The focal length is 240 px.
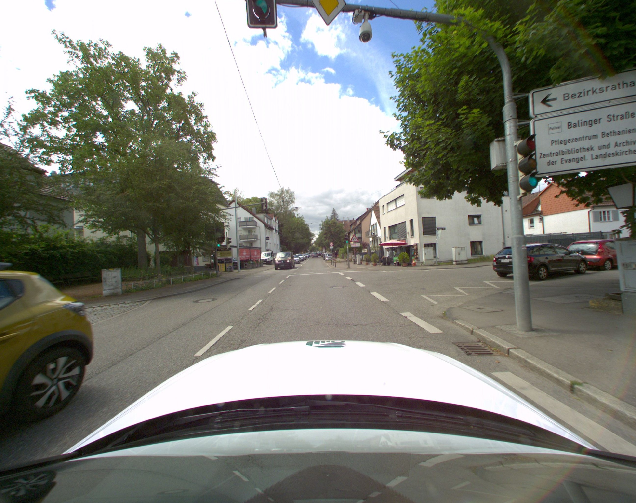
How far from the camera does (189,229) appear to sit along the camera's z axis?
13.6 meters

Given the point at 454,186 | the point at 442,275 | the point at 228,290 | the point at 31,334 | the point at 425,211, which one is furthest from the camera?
the point at 425,211

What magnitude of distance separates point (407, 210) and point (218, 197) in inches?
684

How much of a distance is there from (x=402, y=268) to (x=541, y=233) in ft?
86.2

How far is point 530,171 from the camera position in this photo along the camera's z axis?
3.74 metres

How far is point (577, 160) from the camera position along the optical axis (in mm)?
3774

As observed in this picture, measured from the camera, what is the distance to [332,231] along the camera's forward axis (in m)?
38.3

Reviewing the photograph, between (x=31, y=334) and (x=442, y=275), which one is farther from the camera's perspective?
(x=442, y=275)

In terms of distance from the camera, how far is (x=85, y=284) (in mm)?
2892

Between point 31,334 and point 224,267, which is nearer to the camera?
point 31,334

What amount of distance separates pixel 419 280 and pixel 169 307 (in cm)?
1027

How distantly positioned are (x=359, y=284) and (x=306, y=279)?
14.0ft

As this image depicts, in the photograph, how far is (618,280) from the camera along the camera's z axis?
437 cm

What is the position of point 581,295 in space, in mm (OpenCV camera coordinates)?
(6771, 1175, 6227)

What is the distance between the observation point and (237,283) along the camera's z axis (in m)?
14.1

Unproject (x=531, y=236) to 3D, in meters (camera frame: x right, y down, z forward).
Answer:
(27.37, -1.72, 31.13)

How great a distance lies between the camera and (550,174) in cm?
388

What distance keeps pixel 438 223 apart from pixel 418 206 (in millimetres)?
2492

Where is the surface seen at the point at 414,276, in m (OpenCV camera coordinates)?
(4.86, 1.39, 12.53)

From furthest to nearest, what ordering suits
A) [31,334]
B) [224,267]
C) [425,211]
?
[224,267], [425,211], [31,334]

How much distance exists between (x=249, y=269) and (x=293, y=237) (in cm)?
5147

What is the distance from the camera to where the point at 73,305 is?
266 cm

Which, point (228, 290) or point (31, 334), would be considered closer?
point (31, 334)
